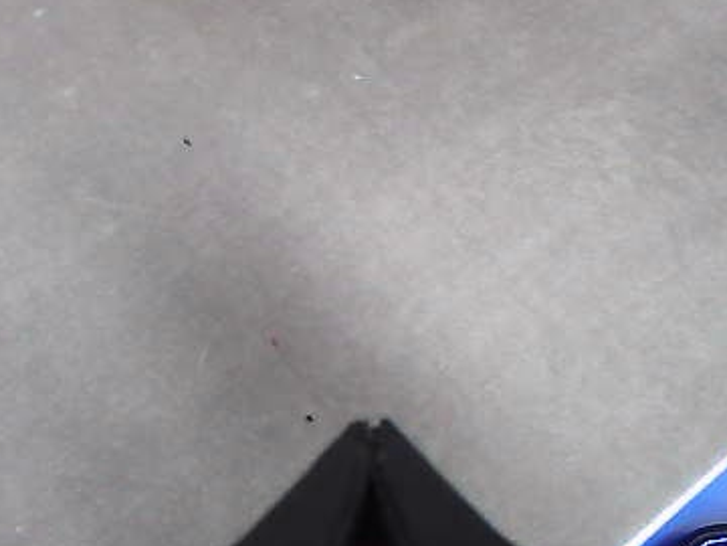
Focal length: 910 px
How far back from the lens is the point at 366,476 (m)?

0.111 m

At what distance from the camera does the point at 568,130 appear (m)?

0.416 m

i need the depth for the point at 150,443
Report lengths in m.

0.368 m

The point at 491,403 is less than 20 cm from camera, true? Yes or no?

no

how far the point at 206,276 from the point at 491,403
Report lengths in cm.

13.3 cm

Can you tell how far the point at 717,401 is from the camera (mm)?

360 mm

